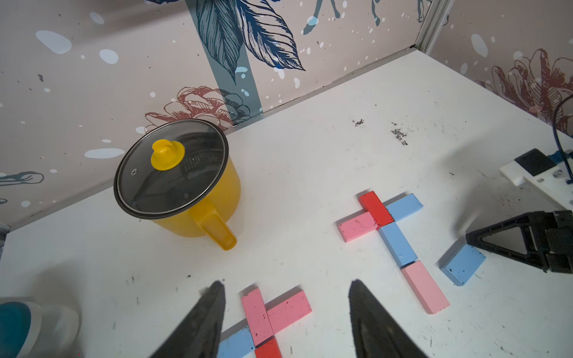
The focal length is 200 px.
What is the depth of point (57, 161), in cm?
40.4
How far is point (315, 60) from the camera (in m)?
0.532
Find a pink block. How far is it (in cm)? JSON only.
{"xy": [432, 299], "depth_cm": 28.2}
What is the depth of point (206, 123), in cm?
34.3
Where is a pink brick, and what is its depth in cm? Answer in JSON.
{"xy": [253, 305], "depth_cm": 29.6}
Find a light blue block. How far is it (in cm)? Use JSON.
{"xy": [404, 206], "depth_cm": 35.4}
